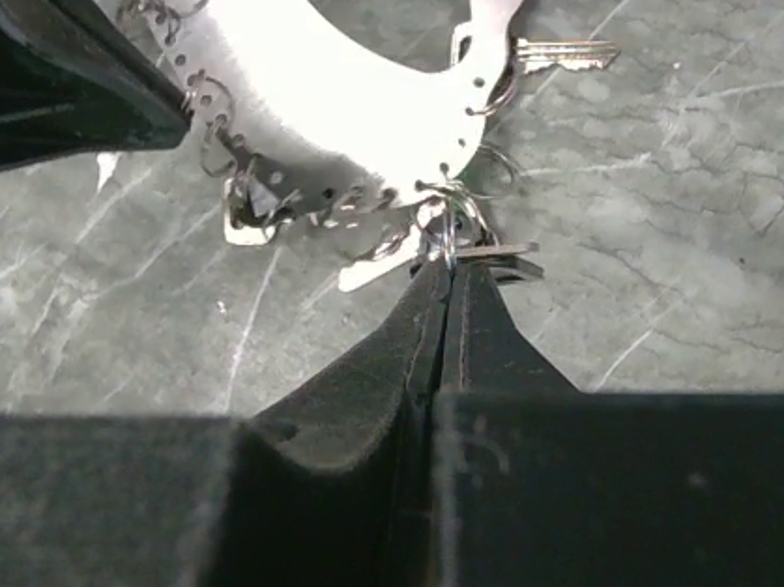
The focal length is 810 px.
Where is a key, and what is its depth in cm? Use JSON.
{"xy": [577, 53], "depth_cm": 24.8}
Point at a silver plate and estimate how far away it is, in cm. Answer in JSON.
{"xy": [345, 122], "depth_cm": 26.1}
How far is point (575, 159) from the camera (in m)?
0.243
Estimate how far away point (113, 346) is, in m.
0.283
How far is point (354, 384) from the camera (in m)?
0.088
